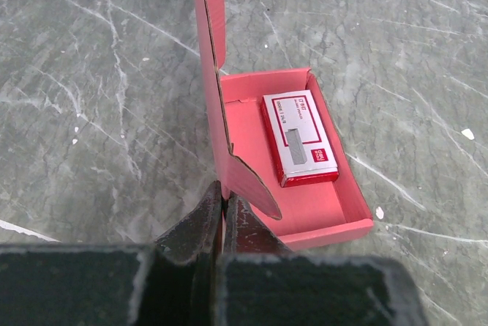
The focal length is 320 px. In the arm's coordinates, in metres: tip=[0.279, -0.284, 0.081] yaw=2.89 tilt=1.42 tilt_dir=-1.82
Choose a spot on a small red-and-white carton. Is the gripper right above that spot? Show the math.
Small red-and-white carton: at (306, 166)
Spot straight below the gripper: (233, 231)
Offset right in the image ≈ 0.048 m
Offset up in the image ≈ 0.038 m
Image right, in the arm's axes = (cos(yaw), sin(yaw)) = (cos(2.89), sin(2.89)) = (-0.969, 0.249)
Image up, in the arm's axes = (-sin(yaw), cos(yaw)) = (-0.249, -0.969)
Move = offset right × image right + offset up × image up = 0.048 × (-0.969, 0.249) + 0.038 × (-0.249, -0.969) = (-0.056, -0.025) m
New position = tip + move = (0.279, -0.284) + (-0.056, -0.025) = (0.223, -0.309) m
Distance to move = √((-0.056)² + (-0.025)²) = 0.061 m
Lined up (within 0.02 m)? 0.061 ≥ 0.02, so no
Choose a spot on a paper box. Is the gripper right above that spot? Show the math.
Paper box: at (317, 214)
Spot straight below the gripper: (233, 231)
Offset right in the image ≈ 0.055 m
Offset up in the image ≈ 0.011 m
Image right, in the arm's axes = (cos(yaw), sin(yaw)) = (cos(2.89), sin(2.89)) = (-0.969, 0.249)
Image up, in the arm's axes = (-sin(yaw), cos(yaw)) = (-0.249, -0.969)
Move = offset right × image right + offset up × image up = 0.055 × (-0.969, 0.249) + 0.011 × (-0.249, -0.969) = (-0.056, 0.003) m
New position = tip + move = (0.279, -0.284) + (-0.056, 0.003) = (0.223, -0.281) m
Distance to move = √((-0.056)² + 0.003²) = 0.056 m
Lined up (within 0.02 m)? 0.056 ≥ 0.02, so no
